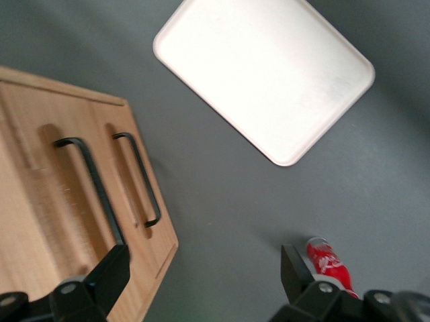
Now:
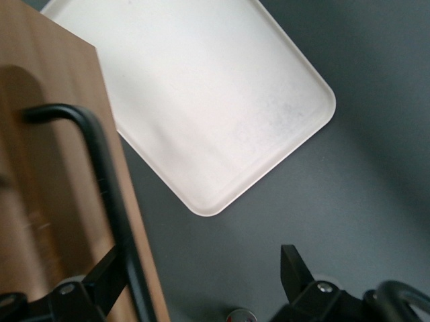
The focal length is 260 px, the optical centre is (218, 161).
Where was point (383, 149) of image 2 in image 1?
[412, 101]
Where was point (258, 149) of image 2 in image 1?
[318, 112]
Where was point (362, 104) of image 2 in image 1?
[392, 70]
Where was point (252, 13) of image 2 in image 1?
[306, 15]
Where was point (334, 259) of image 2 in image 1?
[383, 189]
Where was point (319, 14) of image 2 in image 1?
[354, 10]
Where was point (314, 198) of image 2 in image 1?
[364, 144]
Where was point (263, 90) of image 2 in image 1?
[318, 68]
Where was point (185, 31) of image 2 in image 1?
[259, 33]
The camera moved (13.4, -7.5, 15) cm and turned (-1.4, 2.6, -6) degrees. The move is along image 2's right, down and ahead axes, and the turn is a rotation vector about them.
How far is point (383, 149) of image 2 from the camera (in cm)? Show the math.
Match in image 1: (412, 101)
Lens distortion: small
Corrected for the turn = (412, 101) rotated by (1.4, -2.6, 6) degrees = (400, 116)
Disparity in y = 116 - 149 = -33 px
Pixels from centre = 116 - 161 = -45 px
Depth = (focal length × move down - pixels from centre × move ahead) / disparity = (260 × (-7.5) - (-45) × 15) / (-33) = (-1950 - (-675)) / (-33) = -1275 / (-33) = 38.6 cm
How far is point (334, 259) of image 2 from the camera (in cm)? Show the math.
Match in image 1: (383, 189)
Lens distortion: small
Corrected for the turn = (383, 189) rotated by (1.4, -2.6, 6) degrees = (363, 198)
Disparity in y = 198 - 259 = -61 px
Pixels from centre = 198 - 161 = 37 px
Depth = (focal length × move down - pixels from centre × move ahead) / disparity = (260 × (-7.5) - 37 × 15) / (-61) = (-1950 - 555) / (-61) = -2505 / (-61) = 41.1 cm
